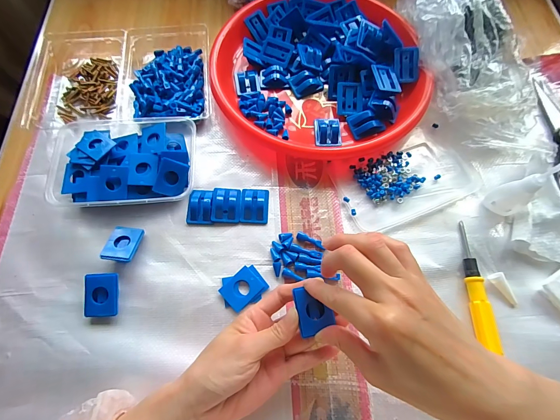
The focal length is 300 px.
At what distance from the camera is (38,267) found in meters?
0.32

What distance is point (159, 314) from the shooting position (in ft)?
1.02

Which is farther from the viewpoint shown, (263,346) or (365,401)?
(365,401)

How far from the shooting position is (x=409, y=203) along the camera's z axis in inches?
14.67

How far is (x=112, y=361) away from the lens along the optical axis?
0.29 metres

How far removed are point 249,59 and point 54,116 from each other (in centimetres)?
28.9

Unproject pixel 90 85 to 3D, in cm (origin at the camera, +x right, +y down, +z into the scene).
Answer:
(-27.6, -18.1, 41.5)

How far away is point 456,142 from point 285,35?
0.938ft

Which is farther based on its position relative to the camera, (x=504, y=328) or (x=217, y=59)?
(x=217, y=59)

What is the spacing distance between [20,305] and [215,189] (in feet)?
0.80

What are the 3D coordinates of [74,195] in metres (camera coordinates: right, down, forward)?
(-0.250, -0.018, 0.345)

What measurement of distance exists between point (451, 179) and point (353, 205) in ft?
0.43

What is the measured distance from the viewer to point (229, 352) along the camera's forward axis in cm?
24.9

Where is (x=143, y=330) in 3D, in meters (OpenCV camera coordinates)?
(-0.144, 0.127, 0.304)

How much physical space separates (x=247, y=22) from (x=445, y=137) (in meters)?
0.33

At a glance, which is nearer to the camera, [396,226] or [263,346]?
[263,346]

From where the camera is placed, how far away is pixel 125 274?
0.33m

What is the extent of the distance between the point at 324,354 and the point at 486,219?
26.0cm

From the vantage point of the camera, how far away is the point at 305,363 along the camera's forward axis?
27.3 cm

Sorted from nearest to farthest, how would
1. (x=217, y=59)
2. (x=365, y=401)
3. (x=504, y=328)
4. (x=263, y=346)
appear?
1. (x=263, y=346)
2. (x=365, y=401)
3. (x=504, y=328)
4. (x=217, y=59)

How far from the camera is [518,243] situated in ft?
1.14

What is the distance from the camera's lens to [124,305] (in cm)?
31.4

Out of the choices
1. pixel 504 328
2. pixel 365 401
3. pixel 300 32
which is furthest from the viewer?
pixel 300 32
